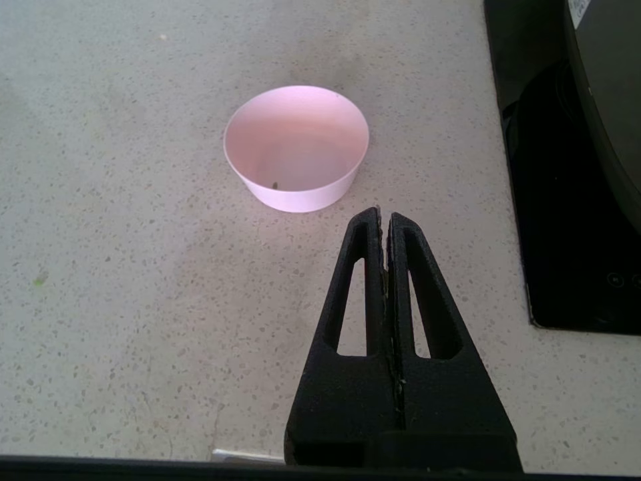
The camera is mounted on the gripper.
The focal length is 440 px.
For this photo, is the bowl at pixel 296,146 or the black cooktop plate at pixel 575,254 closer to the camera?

The black cooktop plate.

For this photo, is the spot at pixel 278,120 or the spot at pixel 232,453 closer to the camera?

The spot at pixel 232,453.

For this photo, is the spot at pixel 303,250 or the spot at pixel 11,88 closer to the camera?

The spot at pixel 303,250.

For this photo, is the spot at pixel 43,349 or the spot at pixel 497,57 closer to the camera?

The spot at pixel 43,349.

